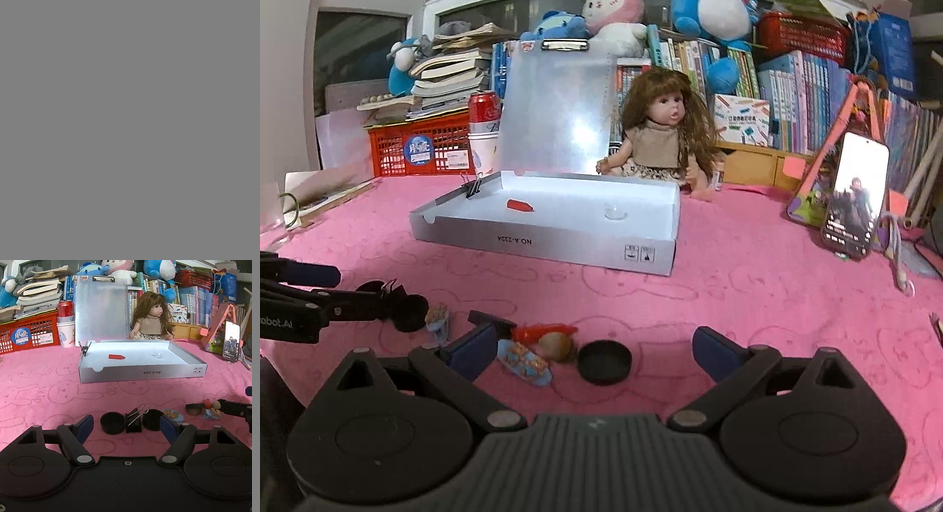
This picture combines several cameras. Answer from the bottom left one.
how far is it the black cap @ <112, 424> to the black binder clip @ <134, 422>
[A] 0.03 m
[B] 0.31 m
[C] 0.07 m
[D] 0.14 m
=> [A]
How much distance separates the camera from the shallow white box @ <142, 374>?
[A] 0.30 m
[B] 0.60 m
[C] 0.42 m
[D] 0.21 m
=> [A]
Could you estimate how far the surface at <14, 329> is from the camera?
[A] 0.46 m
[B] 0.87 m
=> [A]
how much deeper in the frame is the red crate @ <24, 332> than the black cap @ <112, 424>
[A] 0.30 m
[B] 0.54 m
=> [A]
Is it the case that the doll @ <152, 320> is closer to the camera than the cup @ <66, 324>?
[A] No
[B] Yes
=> [A]
